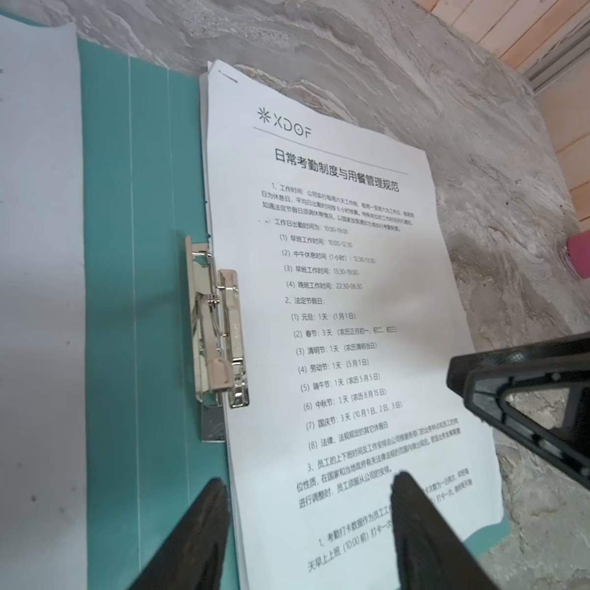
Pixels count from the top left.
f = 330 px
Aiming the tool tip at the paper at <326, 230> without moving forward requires 1.5 cm to the right and 2.7 cm up.
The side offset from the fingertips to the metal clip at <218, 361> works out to 4.4 cm to the left.
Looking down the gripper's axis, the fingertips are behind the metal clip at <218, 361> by 7.5 cm.
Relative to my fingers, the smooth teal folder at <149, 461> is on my left.
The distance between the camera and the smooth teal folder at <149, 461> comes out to 14.5 cm.
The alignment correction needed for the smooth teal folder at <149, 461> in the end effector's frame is 6.9 cm to the left and 3.5 cm down.
